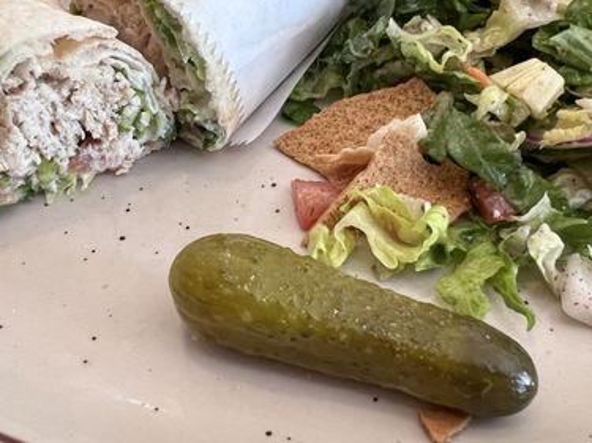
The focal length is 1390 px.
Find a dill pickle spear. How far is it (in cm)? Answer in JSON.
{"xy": [346, 327], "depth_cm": 36.3}
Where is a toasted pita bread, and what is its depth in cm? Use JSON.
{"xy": [352, 122], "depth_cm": 46.2}
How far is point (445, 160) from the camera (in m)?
0.435
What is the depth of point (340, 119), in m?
0.465
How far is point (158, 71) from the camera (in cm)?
45.2
